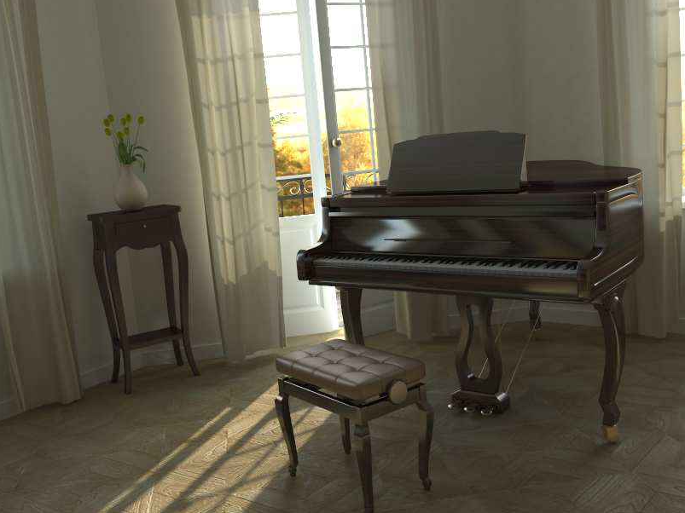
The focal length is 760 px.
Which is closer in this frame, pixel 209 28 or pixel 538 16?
pixel 209 28

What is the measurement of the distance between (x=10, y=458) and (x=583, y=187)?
311 centimetres

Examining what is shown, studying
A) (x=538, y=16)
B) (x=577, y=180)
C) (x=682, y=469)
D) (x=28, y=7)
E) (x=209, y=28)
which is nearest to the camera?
(x=682, y=469)

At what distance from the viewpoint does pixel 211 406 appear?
4343mm

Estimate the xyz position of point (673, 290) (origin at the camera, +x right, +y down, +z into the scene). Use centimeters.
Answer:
(205, 21, 479)

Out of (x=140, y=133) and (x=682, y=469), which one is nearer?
(x=682, y=469)

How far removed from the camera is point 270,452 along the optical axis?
3669 millimetres

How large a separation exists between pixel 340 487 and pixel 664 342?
259cm

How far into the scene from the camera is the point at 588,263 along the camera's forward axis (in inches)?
119

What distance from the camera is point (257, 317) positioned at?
5.19 m

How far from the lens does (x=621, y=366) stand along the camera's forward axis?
3.39 metres

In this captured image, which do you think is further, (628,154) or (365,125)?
(365,125)

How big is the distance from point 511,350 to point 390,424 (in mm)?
1361

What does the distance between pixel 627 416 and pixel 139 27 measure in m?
3.73

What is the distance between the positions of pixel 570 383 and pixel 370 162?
208 cm

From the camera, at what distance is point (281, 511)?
3.09 m

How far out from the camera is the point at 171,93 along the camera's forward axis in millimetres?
4987

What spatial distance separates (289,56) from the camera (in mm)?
5374

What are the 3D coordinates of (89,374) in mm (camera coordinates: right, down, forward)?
(-1648, 769, 4871)

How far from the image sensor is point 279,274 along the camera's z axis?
5079mm

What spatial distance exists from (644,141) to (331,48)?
210cm

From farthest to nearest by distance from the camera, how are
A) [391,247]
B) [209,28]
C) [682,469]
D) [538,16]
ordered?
1. [538,16]
2. [209,28]
3. [391,247]
4. [682,469]

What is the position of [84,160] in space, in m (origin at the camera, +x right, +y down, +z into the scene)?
(-1.66, -0.62, 4.81)
